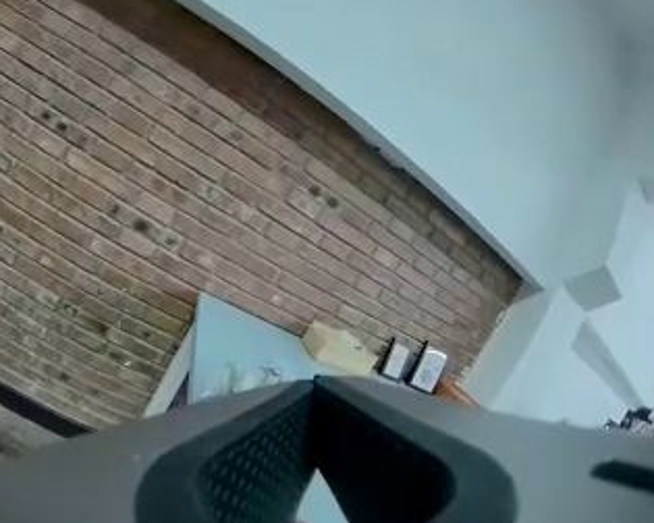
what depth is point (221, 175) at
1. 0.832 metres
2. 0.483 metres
1
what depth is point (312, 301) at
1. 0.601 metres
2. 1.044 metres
2
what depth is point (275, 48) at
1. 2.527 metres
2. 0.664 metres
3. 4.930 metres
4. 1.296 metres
2
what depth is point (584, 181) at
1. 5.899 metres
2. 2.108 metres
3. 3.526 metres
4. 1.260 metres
4
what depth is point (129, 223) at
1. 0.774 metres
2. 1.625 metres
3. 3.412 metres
1
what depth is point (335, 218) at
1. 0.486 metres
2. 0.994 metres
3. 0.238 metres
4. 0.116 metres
2
